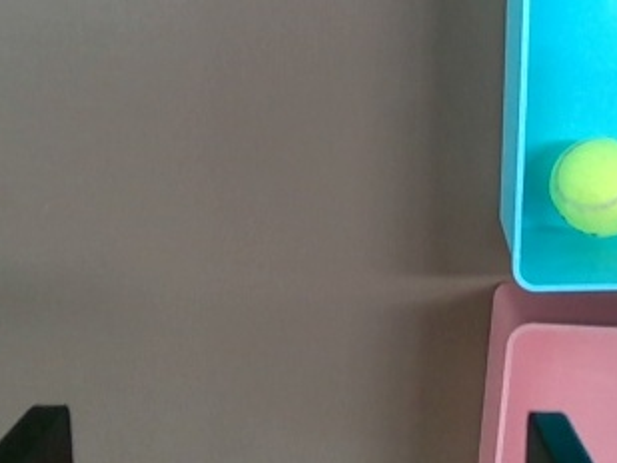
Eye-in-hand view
1. Tell me the distance between the camera and the ball @ x=602, y=188. I need it in centimetres. Roughly is fine. Write numbers in words.
forty-seven centimetres
2. Tell me the distance between the camera and point x=252, y=366. I need it in centimetres. Roughly is fine. Write numbers in words.
sixty-one centimetres
3. Tell me the distance between the camera and point x=132, y=316. I need it in centimetres. Roughly is fine. Write numbers in words.
sixty centimetres
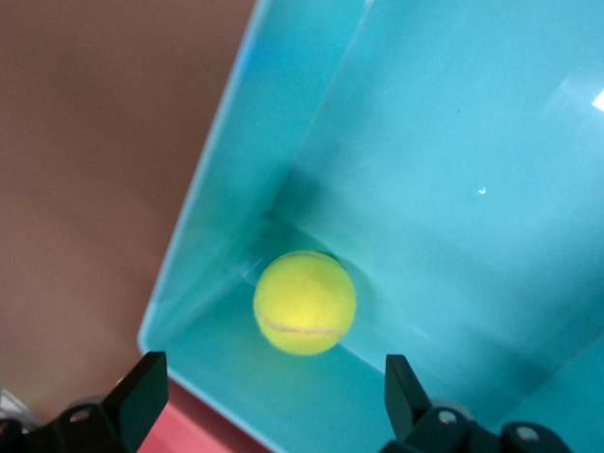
4. Tell me the distance between the camera and the blue bin @ x=456, y=167. I need it in centimetres. Roughly is fine. Write numbers in words.
twenty-six centimetres
5. Tell me the distance between the camera and point x=563, y=79. I need it in centimetres. Roughly is fine. Write numbers in words.
twenty-two centimetres
6. Tell me the distance between the camera and point x=419, y=110. I need it in centimetres. Roughly is fine. Write numbers in words.
twenty-five centimetres
